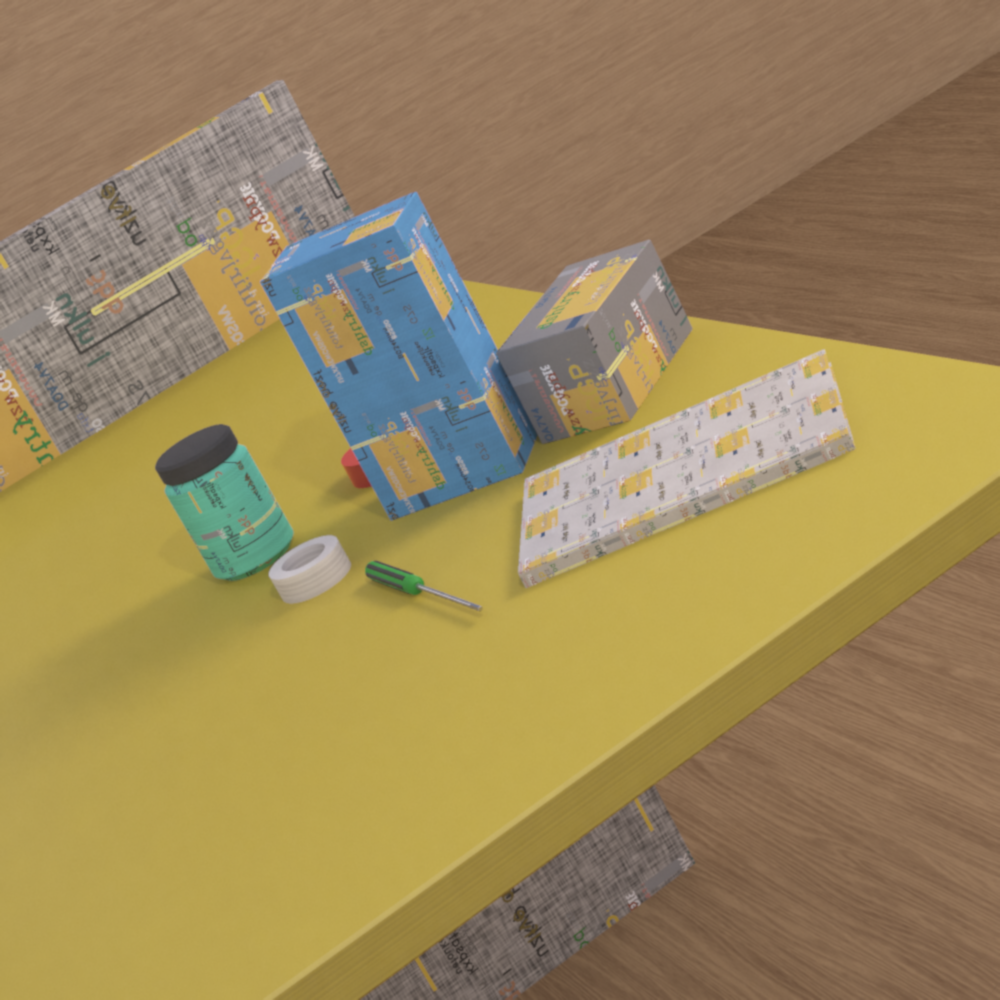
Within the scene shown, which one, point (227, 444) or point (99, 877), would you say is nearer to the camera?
point (99, 877)

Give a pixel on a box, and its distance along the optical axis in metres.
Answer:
(595, 343), 1.416 metres

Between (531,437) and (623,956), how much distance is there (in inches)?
38.99

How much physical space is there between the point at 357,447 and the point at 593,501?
0.688 ft

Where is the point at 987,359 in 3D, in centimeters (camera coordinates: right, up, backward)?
(71.7, 20.7, -323.0)

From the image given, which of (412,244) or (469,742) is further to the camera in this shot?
(412,244)

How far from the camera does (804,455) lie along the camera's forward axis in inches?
48.59

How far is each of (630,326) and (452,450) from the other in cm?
14.5

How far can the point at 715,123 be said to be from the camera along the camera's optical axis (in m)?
4.390

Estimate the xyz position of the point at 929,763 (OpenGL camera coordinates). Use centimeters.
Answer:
(46.2, -28.4, -236.4)

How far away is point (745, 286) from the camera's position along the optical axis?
4.021 m

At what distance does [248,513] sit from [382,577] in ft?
0.537

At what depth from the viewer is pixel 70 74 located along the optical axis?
3.924 m

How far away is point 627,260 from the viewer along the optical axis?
148.9cm

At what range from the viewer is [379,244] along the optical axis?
1.385 m

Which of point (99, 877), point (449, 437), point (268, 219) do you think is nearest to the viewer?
point (99, 877)

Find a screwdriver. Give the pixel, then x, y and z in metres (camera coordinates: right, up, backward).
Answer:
(408,582), at (-0.056, -0.050, -1.335)

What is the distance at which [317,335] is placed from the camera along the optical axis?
142.3cm

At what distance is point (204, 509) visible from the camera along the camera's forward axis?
1486 mm
